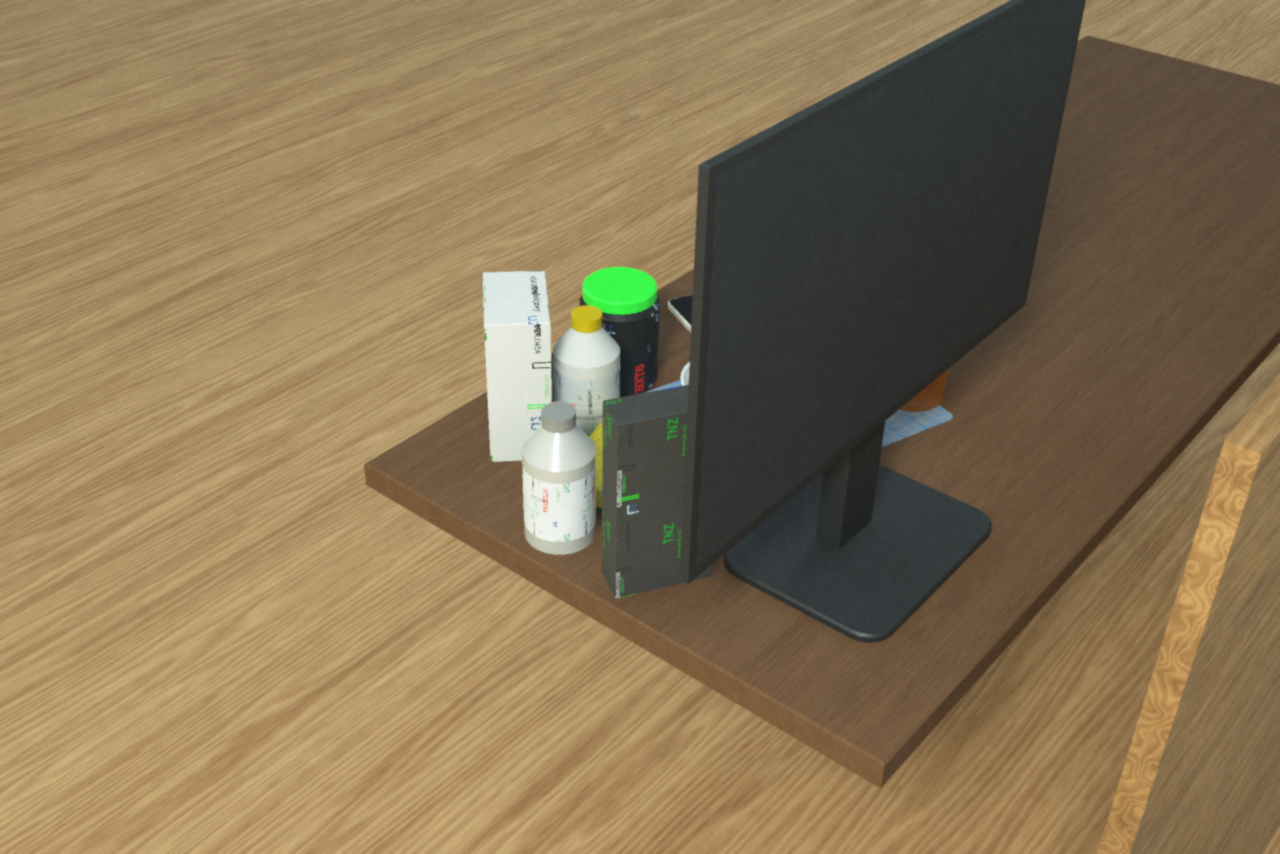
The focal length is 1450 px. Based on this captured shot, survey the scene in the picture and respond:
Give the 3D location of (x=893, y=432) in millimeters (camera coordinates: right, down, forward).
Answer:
(257, 6, 1469)

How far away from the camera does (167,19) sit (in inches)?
176.47

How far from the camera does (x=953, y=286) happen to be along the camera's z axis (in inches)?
49.17

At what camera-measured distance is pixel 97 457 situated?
262.5cm

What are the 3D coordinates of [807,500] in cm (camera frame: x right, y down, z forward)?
(15.7, 6.9, 135.8)

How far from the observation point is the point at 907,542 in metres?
1.310

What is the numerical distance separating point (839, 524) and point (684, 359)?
356mm

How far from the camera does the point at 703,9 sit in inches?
183.22

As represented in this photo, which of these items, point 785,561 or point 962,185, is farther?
point 785,561

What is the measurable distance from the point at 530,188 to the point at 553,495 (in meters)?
2.395

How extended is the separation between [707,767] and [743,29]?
3.006 metres

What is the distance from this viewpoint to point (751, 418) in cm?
104.4

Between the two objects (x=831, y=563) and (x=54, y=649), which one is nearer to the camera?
(x=831, y=563)

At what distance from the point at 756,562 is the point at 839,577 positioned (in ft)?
0.242

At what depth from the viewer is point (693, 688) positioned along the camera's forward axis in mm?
2180

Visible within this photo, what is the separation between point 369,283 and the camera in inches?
124.54

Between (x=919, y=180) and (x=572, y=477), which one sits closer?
(x=919, y=180)
